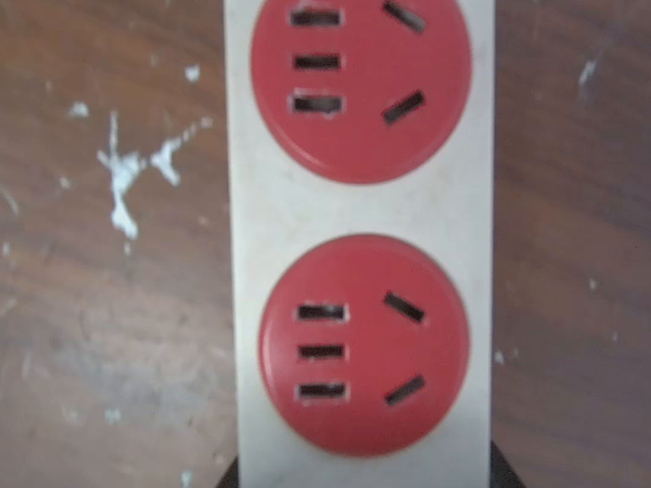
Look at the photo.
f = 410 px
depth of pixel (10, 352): 10.5 cm.
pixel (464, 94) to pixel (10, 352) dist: 11.7 cm.
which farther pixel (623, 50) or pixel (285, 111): Pixel (623, 50).
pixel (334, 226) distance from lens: 6.3 cm.
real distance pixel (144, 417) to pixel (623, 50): 14.2 cm.
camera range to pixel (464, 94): 6.1 cm.
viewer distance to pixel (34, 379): 10.5 cm.
